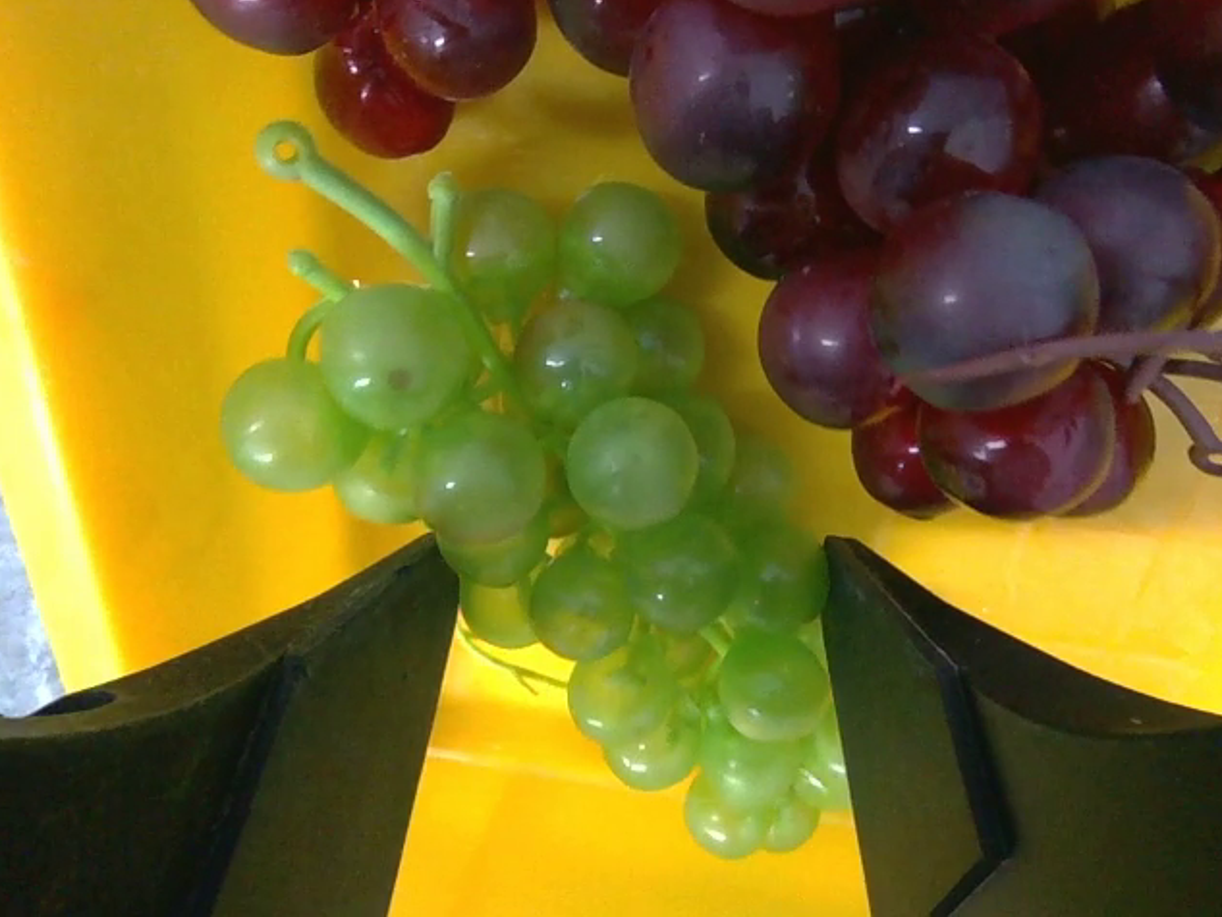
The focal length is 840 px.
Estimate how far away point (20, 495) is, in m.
0.102
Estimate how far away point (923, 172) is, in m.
0.080
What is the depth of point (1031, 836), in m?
0.062
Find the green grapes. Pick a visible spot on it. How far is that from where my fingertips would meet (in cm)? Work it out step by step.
Where the fingertips would meet: pixel (640, 555), depth: about 14.9 cm
Green grapes: pixel (612, 472), depth: about 10.9 cm
Forward = object depth - fingertip depth = 10.9 - 14.9 = -4.0 cm
Right of the fingertips: about -0.2 cm
Down from the fingertips: about -1.6 cm
Straight-line distance = sqrt(forward^2 + right^2 + down^2) = sqrt((-4.0)^2 + (-0.2)^2 + (-1.6)^2) = 4.3 cm
